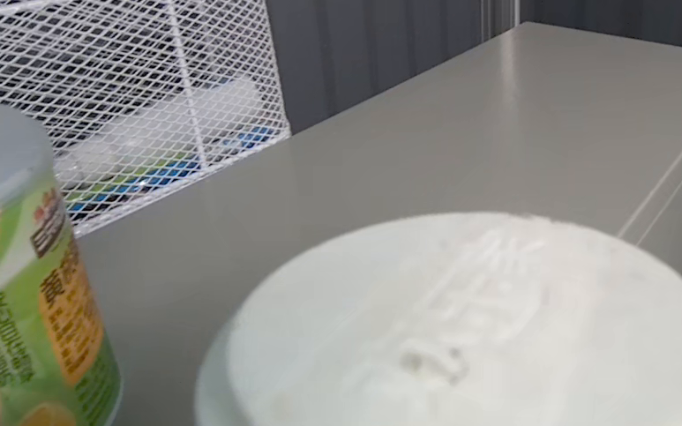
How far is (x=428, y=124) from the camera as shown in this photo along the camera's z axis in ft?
1.206

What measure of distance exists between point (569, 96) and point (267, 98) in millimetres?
195

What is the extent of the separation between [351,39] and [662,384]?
0.532 metres

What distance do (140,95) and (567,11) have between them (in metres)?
0.488

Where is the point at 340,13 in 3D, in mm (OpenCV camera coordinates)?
(3, -171, 543)

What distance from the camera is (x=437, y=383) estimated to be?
0.210 feet

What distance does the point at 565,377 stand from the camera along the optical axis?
62 mm

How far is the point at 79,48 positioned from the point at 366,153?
0.475 feet

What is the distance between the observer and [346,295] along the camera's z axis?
3.09 inches

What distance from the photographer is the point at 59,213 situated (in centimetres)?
19.2

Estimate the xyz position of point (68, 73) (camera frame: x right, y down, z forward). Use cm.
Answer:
(-11.4, -6.0, 29.3)

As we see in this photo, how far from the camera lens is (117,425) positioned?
0.705 feet

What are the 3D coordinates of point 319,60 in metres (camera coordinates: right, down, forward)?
(-0.014, -0.130, 0.545)

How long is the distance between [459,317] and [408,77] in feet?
1.906

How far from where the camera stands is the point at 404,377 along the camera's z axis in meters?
0.065

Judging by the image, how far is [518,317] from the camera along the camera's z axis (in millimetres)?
71

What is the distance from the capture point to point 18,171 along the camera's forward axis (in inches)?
6.84
